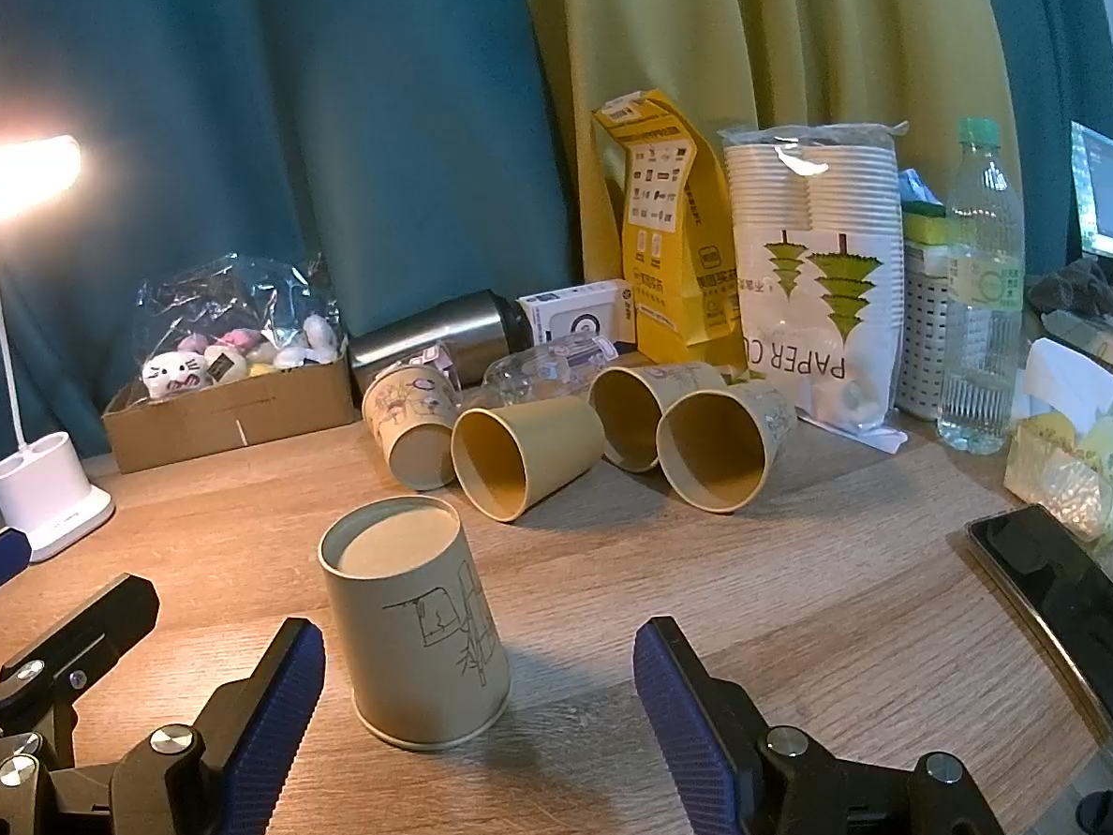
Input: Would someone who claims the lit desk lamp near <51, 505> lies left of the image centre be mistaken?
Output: No
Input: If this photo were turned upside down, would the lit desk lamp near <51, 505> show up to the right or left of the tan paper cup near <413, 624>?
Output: Right
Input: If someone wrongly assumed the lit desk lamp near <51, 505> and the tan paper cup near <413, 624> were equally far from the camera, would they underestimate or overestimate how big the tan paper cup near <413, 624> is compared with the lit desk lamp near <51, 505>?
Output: Overestimate
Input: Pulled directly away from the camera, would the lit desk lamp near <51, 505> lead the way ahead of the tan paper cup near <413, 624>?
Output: Yes
